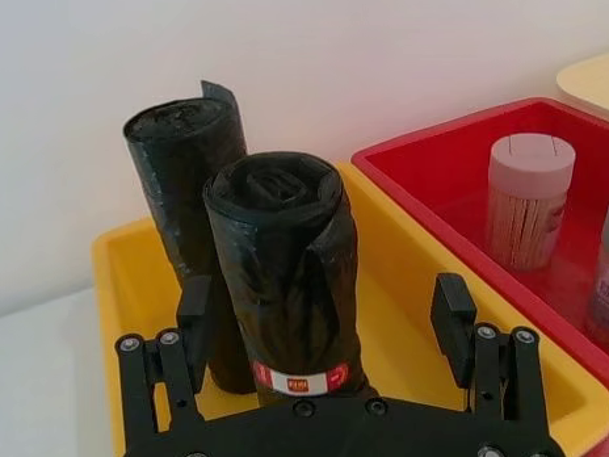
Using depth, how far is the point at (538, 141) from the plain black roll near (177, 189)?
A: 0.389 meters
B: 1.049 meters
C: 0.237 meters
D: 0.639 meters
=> C
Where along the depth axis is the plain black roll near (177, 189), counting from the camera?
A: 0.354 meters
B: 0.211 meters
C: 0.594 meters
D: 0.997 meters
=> B
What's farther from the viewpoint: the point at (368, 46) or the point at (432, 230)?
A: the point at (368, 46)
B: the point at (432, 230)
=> A
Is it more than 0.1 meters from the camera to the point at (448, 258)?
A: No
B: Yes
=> B
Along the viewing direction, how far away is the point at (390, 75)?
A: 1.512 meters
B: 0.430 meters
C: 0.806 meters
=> B
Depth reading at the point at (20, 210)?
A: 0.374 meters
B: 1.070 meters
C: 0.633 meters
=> A
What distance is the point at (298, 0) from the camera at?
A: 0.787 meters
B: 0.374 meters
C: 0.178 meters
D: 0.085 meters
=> B
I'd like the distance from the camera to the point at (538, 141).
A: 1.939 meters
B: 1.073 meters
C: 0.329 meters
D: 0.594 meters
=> C
